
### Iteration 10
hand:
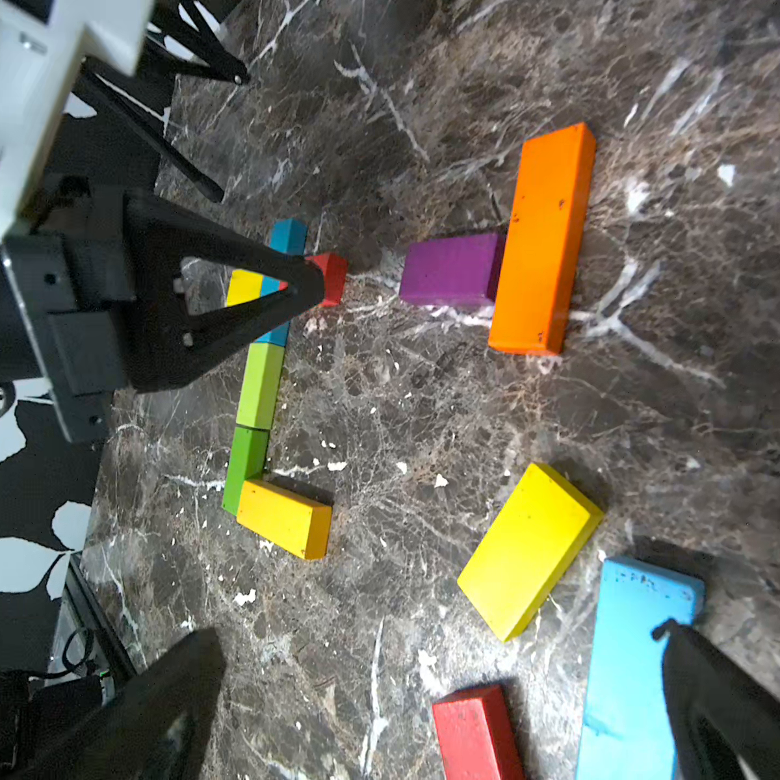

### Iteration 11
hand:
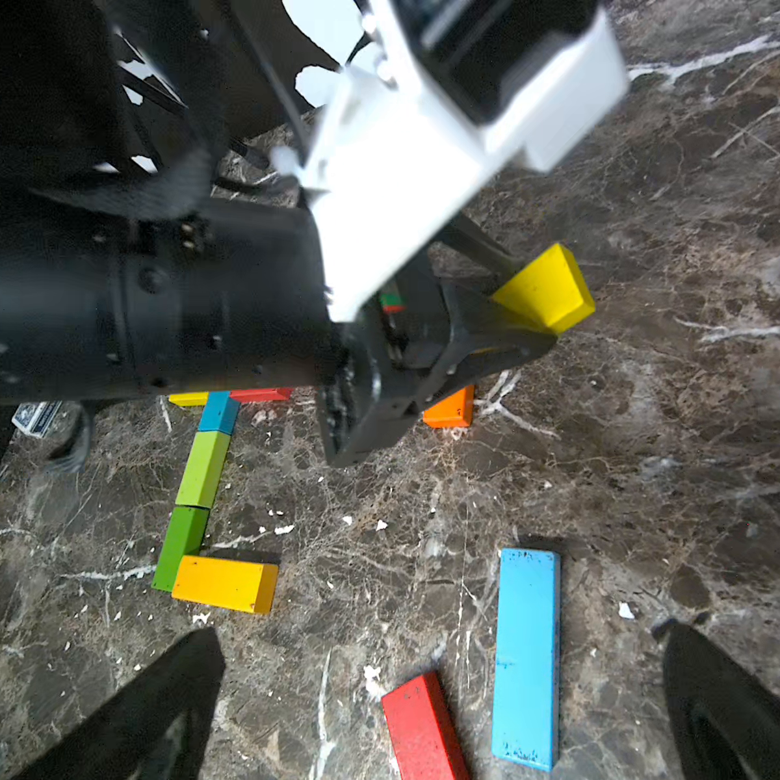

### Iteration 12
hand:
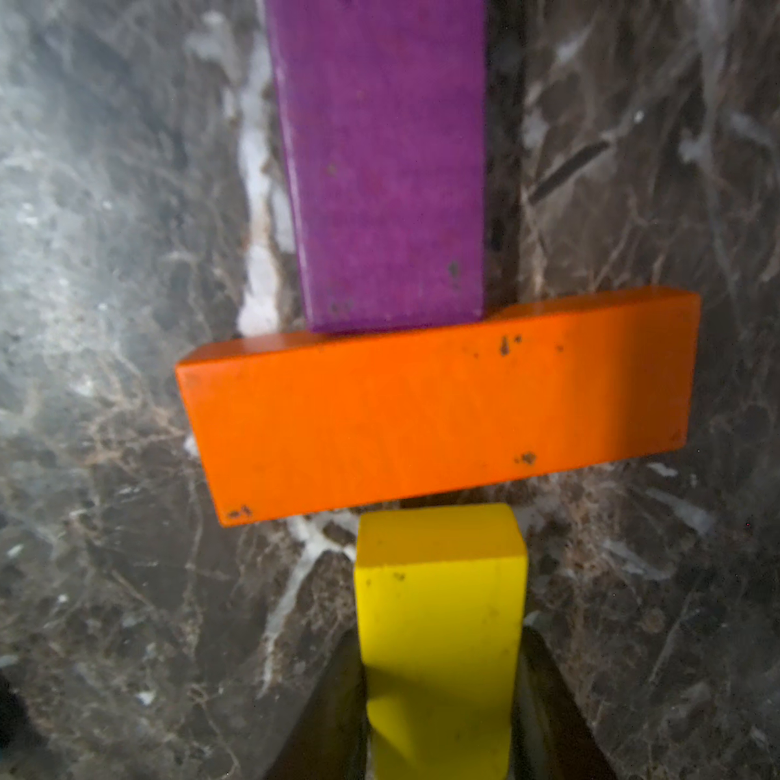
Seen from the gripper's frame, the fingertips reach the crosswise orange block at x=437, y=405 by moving 0.0 cm to the right, 5.4 cm up and 0.5 cm forward.
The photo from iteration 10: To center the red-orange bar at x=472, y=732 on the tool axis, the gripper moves 1.5 cm to the right and 10.0 cm down.
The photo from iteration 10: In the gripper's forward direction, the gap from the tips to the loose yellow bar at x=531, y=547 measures 6.5 cm.
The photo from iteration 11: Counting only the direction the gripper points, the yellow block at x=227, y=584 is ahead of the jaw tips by 16.1 cm.
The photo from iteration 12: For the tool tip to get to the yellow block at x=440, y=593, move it 0.1 cm to the right, 2.6 cm up and 0.9 cm back.
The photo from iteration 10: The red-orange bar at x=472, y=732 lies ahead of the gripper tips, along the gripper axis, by 3.8 cm.
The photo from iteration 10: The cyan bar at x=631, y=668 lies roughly 8.2 cm from the fingertips.
